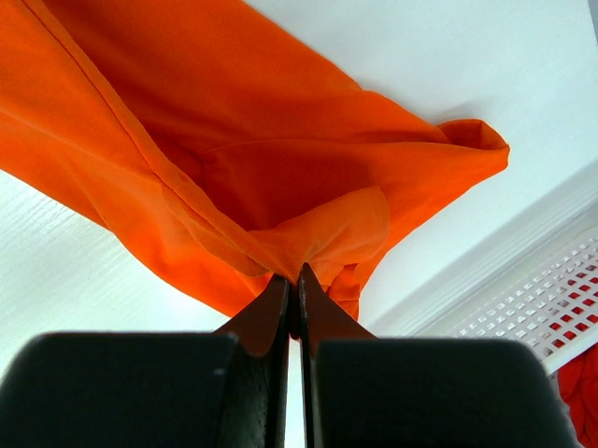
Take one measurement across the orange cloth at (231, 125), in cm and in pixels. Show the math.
Actual span ≈ 18.4 cm
Edge pixels: (156, 274), (281, 28)
Span in the image = √((281 − 156)² + (274 − 28)²) = 276 px
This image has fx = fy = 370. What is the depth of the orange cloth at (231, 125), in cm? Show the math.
Distance = focal length × actual span / span in the image = 370 × 18.4 / 276 = 24.7 cm
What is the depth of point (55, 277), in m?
0.261
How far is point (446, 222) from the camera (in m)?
0.315
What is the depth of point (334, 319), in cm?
8.6
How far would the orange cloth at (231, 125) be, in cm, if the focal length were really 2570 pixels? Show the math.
Distance = focal length × actual span / span in the image = 2570 × 18.4 / 276 = 171.3 cm
